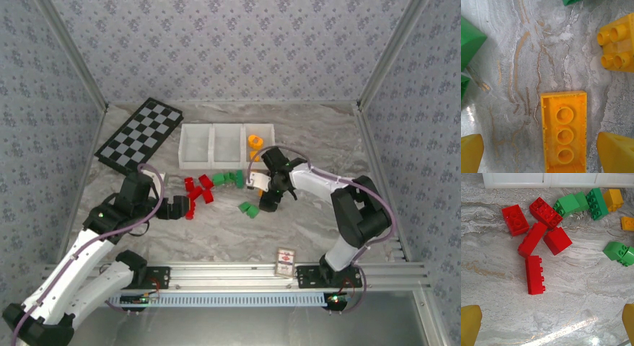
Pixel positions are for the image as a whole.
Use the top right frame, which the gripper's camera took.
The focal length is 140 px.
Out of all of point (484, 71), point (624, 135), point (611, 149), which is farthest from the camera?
point (624, 135)

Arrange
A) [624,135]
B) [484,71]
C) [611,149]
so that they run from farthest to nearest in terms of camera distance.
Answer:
[624,135] → [484,71] → [611,149]

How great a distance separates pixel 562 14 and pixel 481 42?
0.059 m

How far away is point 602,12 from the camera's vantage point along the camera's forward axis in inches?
4.06

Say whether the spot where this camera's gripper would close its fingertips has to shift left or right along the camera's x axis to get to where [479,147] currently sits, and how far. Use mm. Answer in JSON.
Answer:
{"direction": "left", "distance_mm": 38}

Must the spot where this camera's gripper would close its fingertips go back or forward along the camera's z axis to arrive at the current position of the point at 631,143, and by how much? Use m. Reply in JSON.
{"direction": "back", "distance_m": 0.018}

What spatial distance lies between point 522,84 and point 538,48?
1.13 inches

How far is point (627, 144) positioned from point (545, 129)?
0.049 meters

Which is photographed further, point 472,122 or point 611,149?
point 472,122

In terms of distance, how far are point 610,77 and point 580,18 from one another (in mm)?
50

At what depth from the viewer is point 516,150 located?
113mm

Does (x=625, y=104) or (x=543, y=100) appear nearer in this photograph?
(x=543, y=100)

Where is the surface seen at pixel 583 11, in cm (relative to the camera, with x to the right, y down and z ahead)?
(2.5, -5.3, 10.1)

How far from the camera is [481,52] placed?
9.7 cm

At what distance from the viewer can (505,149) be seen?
0.112 meters

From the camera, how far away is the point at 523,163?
116 mm

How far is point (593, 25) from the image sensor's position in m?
0.104

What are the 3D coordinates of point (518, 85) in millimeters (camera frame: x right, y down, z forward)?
(-22, -1, 104)

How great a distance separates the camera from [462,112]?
102mm

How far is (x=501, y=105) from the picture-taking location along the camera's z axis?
0.345 ft

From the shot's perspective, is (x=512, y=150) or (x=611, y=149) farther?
(x=512, y=150)

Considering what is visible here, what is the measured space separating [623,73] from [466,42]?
112 mm

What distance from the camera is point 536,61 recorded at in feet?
0.338

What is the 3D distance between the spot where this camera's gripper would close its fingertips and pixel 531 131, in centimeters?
2.0

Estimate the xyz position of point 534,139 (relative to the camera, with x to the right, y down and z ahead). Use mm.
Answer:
(-11, 43, 113)

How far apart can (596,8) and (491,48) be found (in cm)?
8.0

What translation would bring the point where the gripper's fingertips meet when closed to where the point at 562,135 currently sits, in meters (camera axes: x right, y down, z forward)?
(0.016, 0.001, 0.011)
